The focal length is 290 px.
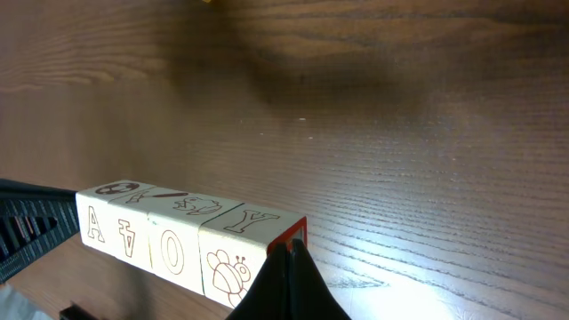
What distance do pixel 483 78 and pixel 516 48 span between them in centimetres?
2.2

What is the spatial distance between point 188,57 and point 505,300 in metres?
0.339

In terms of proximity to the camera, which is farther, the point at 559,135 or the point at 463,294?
the point at 463,294

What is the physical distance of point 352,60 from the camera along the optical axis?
21.9 cm

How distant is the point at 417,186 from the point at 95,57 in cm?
44.6

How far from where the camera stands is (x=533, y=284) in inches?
6.81

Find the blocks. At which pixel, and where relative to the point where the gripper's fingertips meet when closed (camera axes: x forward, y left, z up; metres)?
(170,235), offset (0.015, 0.042, 0.006)

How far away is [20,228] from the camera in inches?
5.67

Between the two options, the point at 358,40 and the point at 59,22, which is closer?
the point at 358,40

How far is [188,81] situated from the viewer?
31.3 cm

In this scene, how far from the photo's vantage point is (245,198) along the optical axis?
284 millimetres

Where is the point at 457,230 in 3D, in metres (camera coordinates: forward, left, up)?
(0.192, -0.118, -0.048)

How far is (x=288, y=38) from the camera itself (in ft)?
0.807

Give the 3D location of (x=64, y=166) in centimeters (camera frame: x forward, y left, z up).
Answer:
(48.3, 36.7, -1.3)

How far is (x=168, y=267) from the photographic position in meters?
0.114

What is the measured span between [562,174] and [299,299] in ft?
0.614

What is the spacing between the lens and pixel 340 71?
0.225 metres

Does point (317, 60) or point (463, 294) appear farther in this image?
point (317, 60)
